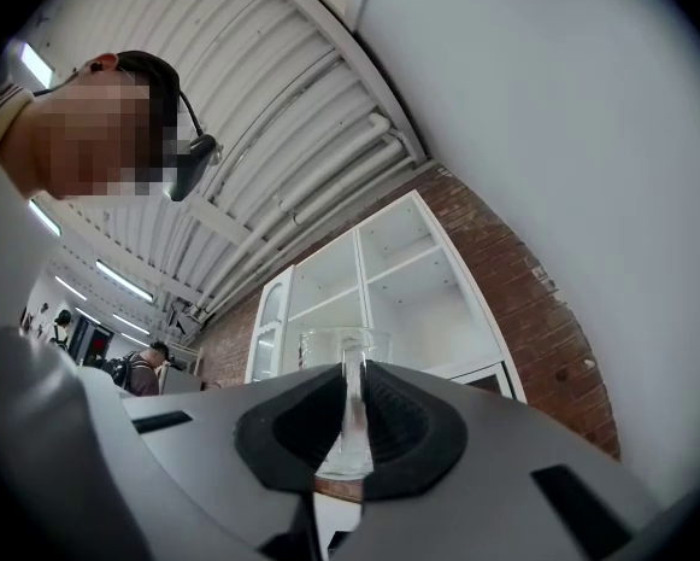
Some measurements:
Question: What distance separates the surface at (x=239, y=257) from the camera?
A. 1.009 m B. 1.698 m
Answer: B

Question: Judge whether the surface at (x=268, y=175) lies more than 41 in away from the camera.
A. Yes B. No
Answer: A

